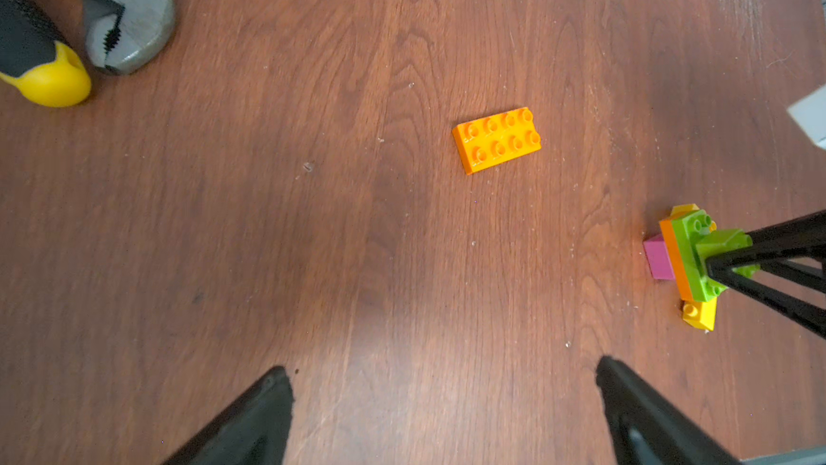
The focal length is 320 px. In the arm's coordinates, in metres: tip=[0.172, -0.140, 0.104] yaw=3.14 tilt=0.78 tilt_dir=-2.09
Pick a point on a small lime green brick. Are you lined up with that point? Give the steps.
Small lime green brick: at (723, 246)
Going straight down, the gripper lands at: (373, 316)
Offset right in the image: about 0.256 m
Offset up in the image: about 0.037 m
Image right, in the arm's axes = (cos(yaw), sin(yaw)) = (cos(3.14), sin(3.14)) = (-1.000, 0.002)
Image up, in the arm's axes = (-sin(yaw), cos(yaw)) = (-0.002, -1.000)
Move = offset right * image right + offset up * image up = 0.256 * (-1.000, 0.002) + 0.037 * (-0.002, -1.000) = (-0.256, -0.036) m
Goal = tip + move = (0.172, -0.140) + (-0.256, -0.036) = (-0.084, -0.176) m
Length of the move = sqrt((-0.256)^2 + (-0.036)^2) = 0.259 m
Lined up (within 0.02 m)? 0.259 >= 0.02, so no
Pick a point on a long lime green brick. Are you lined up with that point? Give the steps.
Long lime green brick: at (692, 229)
Going straight down, the gripper lands at: (373, 316)
Offset right in the image: about 0.257 m
Offset up in the image: about 0.051 m
Image right, in the arm's axes = (cos(yaw), sin(yaw)) = (cos(3.14), sin(3.14)) = (-1.000, 0.002)
Image up, in the arm's axes = (-sin(yaw), cos(yaw)) = (-0.002, -1.000)
Move = offset right * image right + offset up * image up = 0.257 * (-1.000, 0.002) + 0.051 * (-0.002, -1.000) = (-0.257, -0.050) m
Goal = tip + move = (0.172, -0.140) + (-0.257, -0.050) = (-0.085, -0.190) m
Length of the move = sqrt((-0.257)^2 + (-0.050)^2) = 0.262 m
Lined up (within 0.02 m)? 0.262 >= 0.02, so no
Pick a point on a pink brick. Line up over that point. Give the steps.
Pink brick: at (659, 261)
Going straight down, the gripper lands at: (373, 316)
Offset right in the image: about 0.248 m
Offset up in the image: about 0.026 m
Image right, in the arm's axes = (cos(yaw), sin(yaw)) = (cos(3.14), sin(3.14)) = (-1.000, 0.002)
Image up, in the arm's axes = (-sin(yaw), cos(yaw)) = (-0.002, -1.000)
Move = offset right * image right + offset up * image up = 0.248 * (-1.000, 0.002) + 0.026 * (-0.002, -1.000) = (-0.248, -0.026) m
Goal = tip + move = (0.172, -0.140) + (-0.248, -0.026) = (-0.076, -0.166) m
Length of the move = sqrt((-0.248)^2 + (-0.026)^2) = 0.249 m
Lined up before moving (within 0.02 m)? 0.249 >= 0.02, so no
